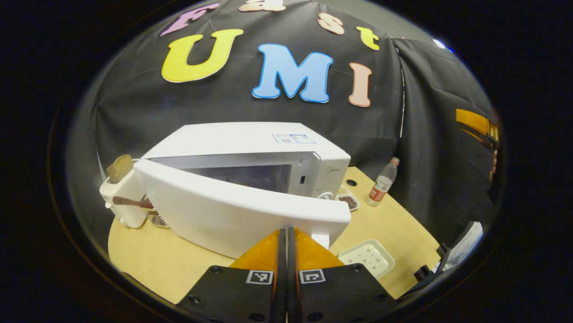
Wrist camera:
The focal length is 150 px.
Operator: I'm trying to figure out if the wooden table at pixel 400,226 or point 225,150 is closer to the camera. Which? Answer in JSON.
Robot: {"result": "point 225,150"}
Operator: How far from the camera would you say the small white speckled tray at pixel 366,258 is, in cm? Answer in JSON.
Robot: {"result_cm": 27.0}
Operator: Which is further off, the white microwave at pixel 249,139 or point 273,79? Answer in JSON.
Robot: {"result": "point 273,79"}
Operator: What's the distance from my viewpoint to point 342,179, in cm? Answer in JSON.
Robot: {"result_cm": 30.4}
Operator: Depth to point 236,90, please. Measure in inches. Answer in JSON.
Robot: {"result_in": 19.0}
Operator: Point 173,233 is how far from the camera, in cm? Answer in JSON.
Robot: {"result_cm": 27.9}
